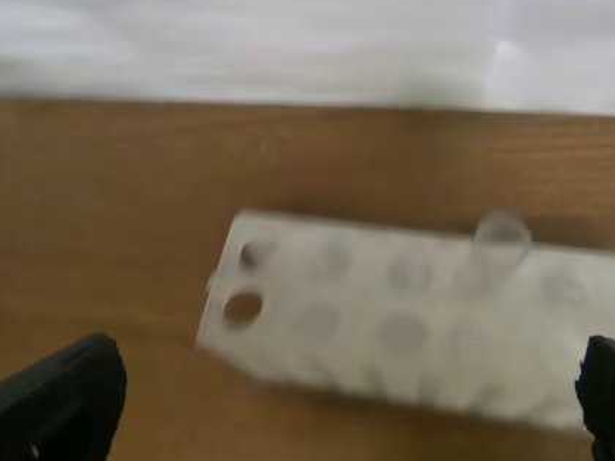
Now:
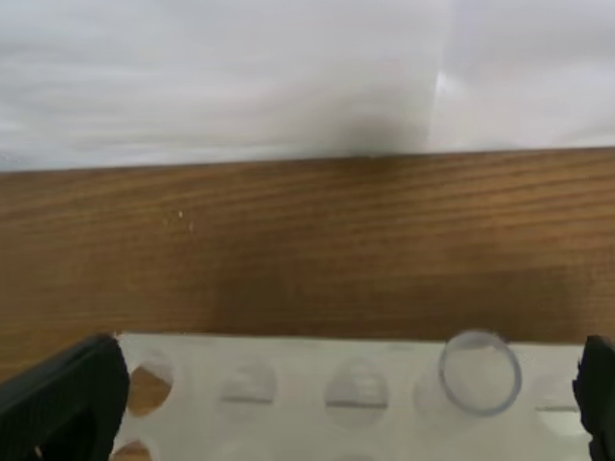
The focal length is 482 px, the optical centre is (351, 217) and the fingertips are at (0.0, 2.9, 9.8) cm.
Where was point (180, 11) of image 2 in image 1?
out of view
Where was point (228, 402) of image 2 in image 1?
[315, 272]
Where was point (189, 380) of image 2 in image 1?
[286, 255]
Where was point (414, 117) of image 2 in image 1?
[471, 77]
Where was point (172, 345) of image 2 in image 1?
[277, 227]
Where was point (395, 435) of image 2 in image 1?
[436, 303]
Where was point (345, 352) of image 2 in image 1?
[404, 241]
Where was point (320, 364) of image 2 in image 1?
[384, 248]
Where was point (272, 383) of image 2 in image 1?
[347, 263]
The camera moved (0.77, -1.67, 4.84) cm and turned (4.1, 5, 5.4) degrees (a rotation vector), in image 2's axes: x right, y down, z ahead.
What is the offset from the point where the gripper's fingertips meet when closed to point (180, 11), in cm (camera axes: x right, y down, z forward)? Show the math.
Match in image 1: out of view, so can't triangulate
Estimated depth ≈ 21.4 cm
Right of the camera = (x − centre x) × depth ÷ focal length = (180 − 351) × 21.4 ÷ 482 = -7.6 cm
Down from the camera = (y − centre y) × depth ÷ focal length = (11 − 217) × 21.4 ÷ 482 = -9.1 cm
Offset = (right, down, depth) − fingertips = (-7.6, -9.1, 21.4) − (0.0, 2.9, 9.8) = (-7.6, -12.0, 11.6) cm
Would closing now pinch that exact spot? no
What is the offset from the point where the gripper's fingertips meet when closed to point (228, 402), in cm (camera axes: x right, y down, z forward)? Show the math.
Match in image 1: (315, 272)
Lens distortion: small
With the camera's turn undone = (315, 272) rotated by (-4.1, -5, -5.4) degrees = (279, 313)
Parallax in y = 313 − 402 = -89 px
Pixels from centre = 313 − 217 = 96 px
Depth = (focal length × move down − pixels from centre × move ahead) ÷ parallax = (482 × (-1.67) − 96 × 4.84) ÷ (-89) = (-804.94 − 464.64) ÷ (-89) = -1269.58 ÷ (-89) = 14.3 cm
Right of the camera = (x − centre x) × depth ÷ focal length = (228 − 351) × 14.3 ÷ 482 = -3.6 cm
Down from the camera = (y − centre y) × depth ÷ focal length = (402 − 217) × 14.3 ÷ 482 = 5.5 cm
Offset = (right, down, depth) − fingertips = (-3.6, 5.5, 14.3) − (0.0, 2.9, 9.8) = (-3.6, 2.6, 4.5) cm
Would closing now pinch that exact spot? no
